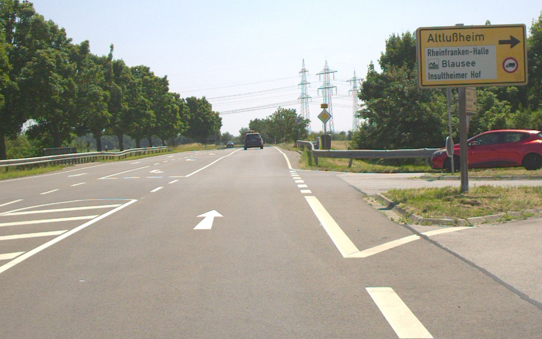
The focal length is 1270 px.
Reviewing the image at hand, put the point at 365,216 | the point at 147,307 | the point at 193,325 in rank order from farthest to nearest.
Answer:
the point at 365,216 → the point at 147,307 → the point at 193,325

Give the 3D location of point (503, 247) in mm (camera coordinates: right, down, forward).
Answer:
(3093, 1028, 16979)

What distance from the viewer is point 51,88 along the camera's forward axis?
7008 cm

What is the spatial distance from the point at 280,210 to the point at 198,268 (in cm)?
1046

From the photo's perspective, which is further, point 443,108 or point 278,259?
point 443,108

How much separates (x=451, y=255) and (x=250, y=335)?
6.62 metres

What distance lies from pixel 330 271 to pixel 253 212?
33.0 feet

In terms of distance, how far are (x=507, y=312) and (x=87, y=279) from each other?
15.5 ft

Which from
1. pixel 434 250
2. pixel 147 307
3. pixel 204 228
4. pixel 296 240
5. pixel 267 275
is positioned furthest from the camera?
pixel 204 228

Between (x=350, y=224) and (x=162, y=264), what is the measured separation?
255 inches

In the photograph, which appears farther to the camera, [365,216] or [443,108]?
[443,108]

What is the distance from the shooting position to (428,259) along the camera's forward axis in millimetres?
15197

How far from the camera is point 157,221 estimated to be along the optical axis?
71.4 feet

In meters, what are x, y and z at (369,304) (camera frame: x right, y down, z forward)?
(0.87, 1.19, 11.29)

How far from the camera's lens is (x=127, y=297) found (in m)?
11.8

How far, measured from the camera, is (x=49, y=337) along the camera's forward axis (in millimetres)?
9629

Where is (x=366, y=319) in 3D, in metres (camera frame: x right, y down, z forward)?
(0.79, 1.24, 10.61)

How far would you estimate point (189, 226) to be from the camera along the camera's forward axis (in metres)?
20.7

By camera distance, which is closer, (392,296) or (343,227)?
(392,296)

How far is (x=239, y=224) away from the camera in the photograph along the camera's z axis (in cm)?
2092

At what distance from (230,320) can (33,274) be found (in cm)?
404

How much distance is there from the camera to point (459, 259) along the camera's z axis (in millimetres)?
15217

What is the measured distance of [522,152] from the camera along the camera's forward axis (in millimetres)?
42150
